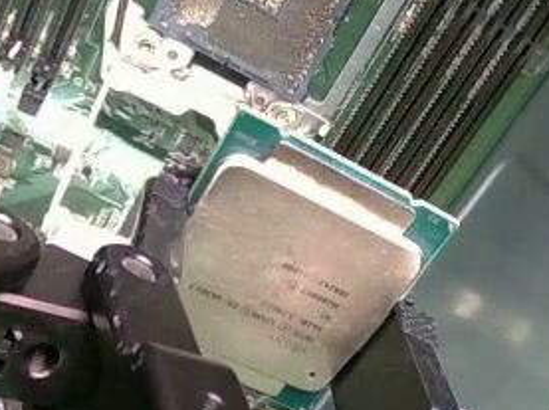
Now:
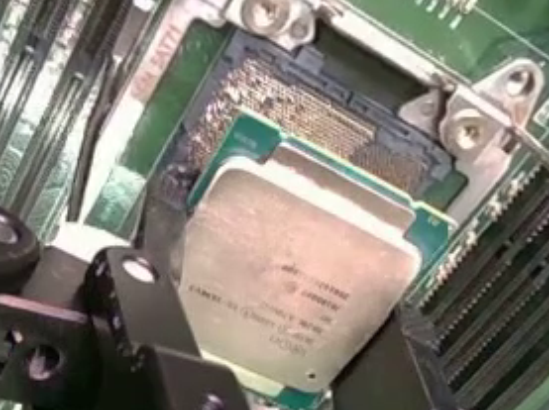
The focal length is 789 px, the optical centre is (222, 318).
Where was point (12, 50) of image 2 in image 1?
out of view
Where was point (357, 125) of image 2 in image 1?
out of view
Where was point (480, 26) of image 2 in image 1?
out of view
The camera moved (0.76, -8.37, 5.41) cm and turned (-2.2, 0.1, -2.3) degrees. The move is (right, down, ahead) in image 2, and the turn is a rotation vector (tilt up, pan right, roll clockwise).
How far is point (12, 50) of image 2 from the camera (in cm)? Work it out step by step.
In image 1: out of view, so can't triangulate
Depth by eye: about 14.7 cm
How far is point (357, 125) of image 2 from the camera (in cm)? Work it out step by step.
In image 1: out of view, so can't triangulate
Depth by eye: about 15.4 cm
